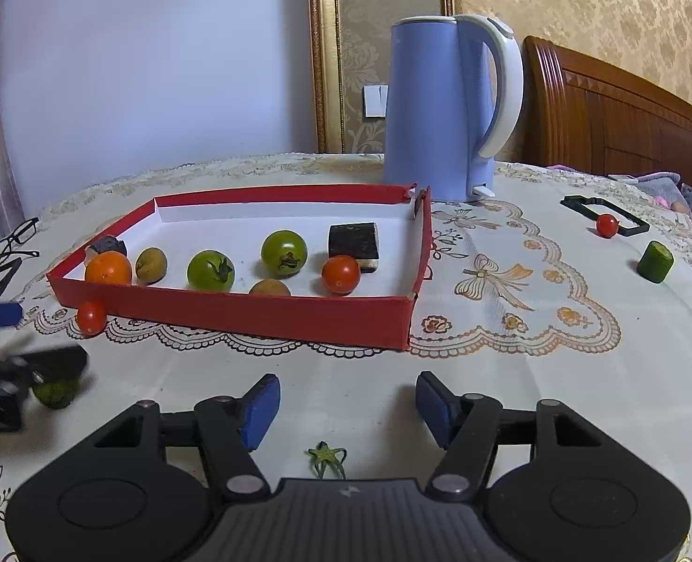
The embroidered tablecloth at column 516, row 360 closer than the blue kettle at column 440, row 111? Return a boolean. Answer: True
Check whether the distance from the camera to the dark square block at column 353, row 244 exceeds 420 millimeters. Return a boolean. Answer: False
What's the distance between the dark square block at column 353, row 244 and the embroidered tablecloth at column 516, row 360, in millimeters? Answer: ~133 millimeters.
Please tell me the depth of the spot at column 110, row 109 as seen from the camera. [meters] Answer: ~0.843 meters.
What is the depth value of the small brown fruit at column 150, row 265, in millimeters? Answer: ~258 millimeters.
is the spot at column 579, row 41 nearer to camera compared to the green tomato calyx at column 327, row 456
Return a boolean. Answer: False
